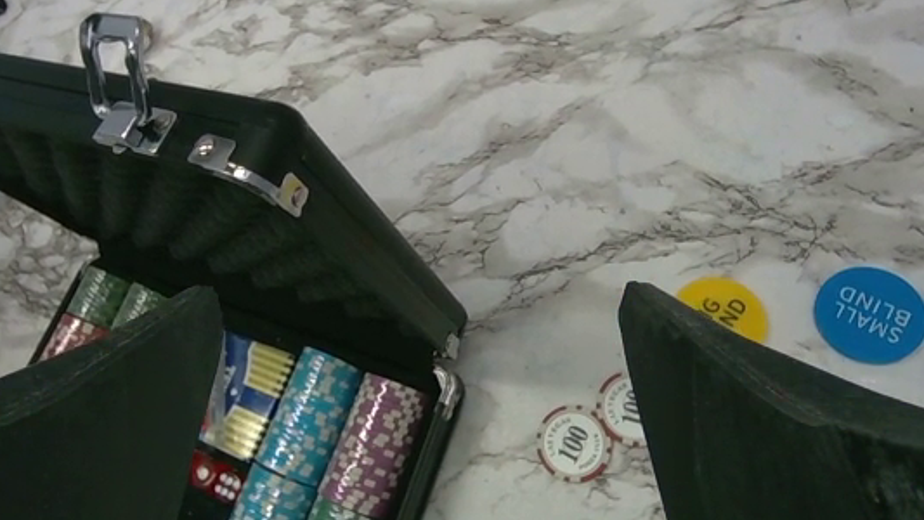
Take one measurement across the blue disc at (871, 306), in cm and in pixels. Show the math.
Actual size ~ 4.9 cm
Edge pixels: (871, 267), (871, 363)
Size in the image = 363 - 267 = 96 px
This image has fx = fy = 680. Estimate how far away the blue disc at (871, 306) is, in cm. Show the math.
Distance = focal length * actual size / size in the image = 680 * 4.9 / 96 = 34.7 cm
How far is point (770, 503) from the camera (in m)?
0.081
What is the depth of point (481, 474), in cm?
37.4
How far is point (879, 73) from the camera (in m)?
0.397
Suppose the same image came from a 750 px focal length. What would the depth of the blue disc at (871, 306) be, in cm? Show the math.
Distance = focal length * actual size / size in the image = 750 * 4.9 / 96 = 38.3 cm
